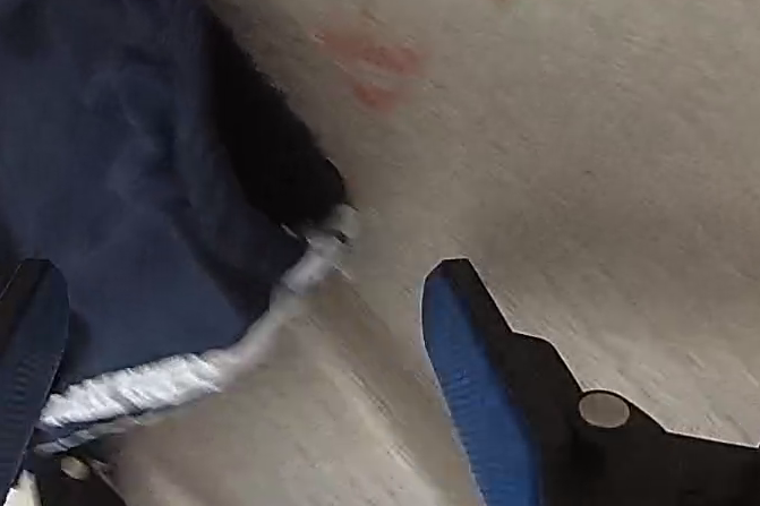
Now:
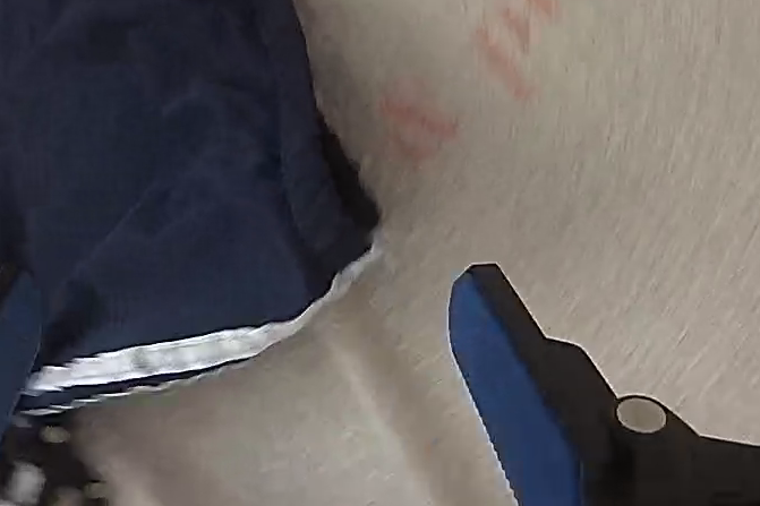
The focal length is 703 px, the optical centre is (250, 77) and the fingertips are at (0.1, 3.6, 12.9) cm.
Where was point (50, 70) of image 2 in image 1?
out of view
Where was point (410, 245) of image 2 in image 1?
[398, 219]
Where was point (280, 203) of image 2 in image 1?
[180, 209]
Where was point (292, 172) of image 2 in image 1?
[188, 167]
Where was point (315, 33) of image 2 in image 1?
out of view
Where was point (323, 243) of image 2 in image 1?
[239, 252]
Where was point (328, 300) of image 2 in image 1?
[285, 314]
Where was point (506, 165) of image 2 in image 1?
[498, 91]
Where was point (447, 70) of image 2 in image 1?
out of view
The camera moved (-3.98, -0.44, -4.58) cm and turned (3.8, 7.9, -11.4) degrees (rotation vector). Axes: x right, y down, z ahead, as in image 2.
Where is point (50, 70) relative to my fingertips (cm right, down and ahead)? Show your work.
Same point in image 1: out of view, so can't triangulate
Depth by eye: about 25.6 cm
Right of the camera: about -7.5 cm
Down from the camera: about -0.3 cm
From the fingertips = (right, down, depth) - fingertips = (-7.5, -0.3, 25.6) - (0.1, 3.6, 12.9) = (-7.6, -3.9, 12.7) cm
Between the fingers? no
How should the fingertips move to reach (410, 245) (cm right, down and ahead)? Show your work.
Same point in image 1: (398, 219)
Lens distortion: small
Corrected for the turn = (398, 219) rotated by (-3.8, -7.9, 11.4) degrees = (266, 282)
Shift in x = 266 - 410 = -144 px
Pixels from centre = 266 - 250 = 16 px
Depth = (focal length * move right - pixels from centre * move ahead) / shift = (703 * (-3.98) - 16 * (-4.58)) / (-144) = (-2797.94 - (-73.28)) / (-144) = -2724.66 / (-144) = 18.9 cm
Right of the camera: about 4.5 cm
Down from the camera: about 4.7 cm
From the fingertips = (right, down, depth) - fingertips = (4.5, 4.7, 18.9) - (0.1, 3.6, 12.9) = (4.4, 1.1, 6.0) cm
Between the fingers? no
